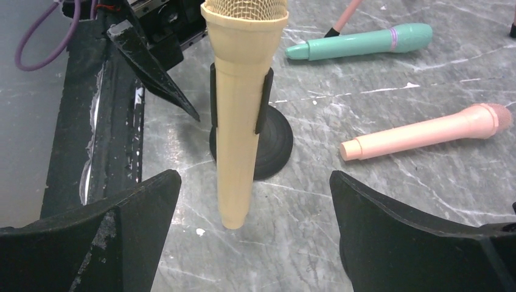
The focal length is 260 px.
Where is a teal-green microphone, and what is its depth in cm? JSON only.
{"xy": [407, 38], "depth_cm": 41.3}
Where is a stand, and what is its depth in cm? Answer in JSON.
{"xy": [273, 126], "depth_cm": 36.5}
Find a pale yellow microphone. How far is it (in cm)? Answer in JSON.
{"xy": [246, 24], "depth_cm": 13.3}
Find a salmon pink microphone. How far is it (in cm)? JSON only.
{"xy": [484, 118], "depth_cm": 34.8}
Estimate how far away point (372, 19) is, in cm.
47.9
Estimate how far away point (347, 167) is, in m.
0.36
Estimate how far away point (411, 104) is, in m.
0.41
